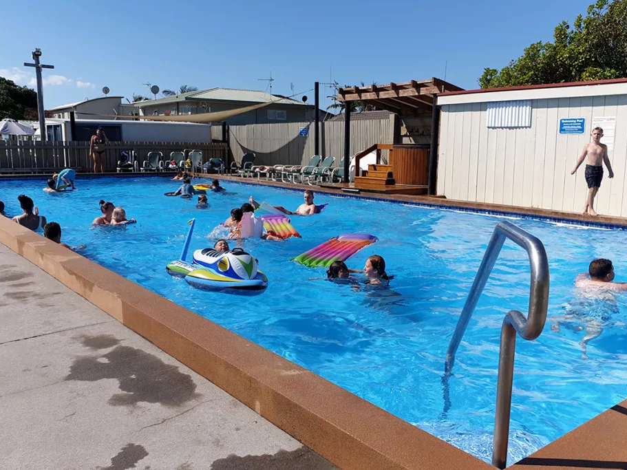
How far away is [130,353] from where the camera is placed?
10.7 feet

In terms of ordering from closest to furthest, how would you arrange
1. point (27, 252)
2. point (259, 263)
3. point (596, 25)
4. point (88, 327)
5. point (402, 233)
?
point (88, 327) → point (27, 252) → point (259, 263) → point (402, 233) → point (596, 25)

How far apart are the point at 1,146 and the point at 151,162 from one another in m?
5.25

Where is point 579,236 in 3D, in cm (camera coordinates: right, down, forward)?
(463, 2, 936)

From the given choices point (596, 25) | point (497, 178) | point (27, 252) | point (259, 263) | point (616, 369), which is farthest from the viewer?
point (596, 25)

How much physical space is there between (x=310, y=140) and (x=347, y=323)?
51.8 feet

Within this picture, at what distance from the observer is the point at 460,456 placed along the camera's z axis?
6.53 feet

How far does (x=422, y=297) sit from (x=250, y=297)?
204cm

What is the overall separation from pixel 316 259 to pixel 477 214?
5677 mm

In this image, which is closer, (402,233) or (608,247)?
(608,247)

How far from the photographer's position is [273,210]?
35.9ft

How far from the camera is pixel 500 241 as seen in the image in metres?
2.32

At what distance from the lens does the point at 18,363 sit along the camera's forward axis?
313cm

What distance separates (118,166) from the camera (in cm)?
2170

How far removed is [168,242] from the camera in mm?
9799

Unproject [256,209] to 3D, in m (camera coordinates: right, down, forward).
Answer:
(-1.16, -0.52, 11.05)

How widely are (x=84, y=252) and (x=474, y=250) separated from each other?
6.31 meters

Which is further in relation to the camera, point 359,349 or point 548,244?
point 548,244

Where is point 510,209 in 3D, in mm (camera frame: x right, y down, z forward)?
(4118, -533, 11299)

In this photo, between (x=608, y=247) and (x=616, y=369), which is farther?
(x=608, y=247)

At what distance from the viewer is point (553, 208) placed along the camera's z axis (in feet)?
36.8

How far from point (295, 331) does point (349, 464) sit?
11.3ft

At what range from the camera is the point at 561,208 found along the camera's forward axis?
36.4 ft
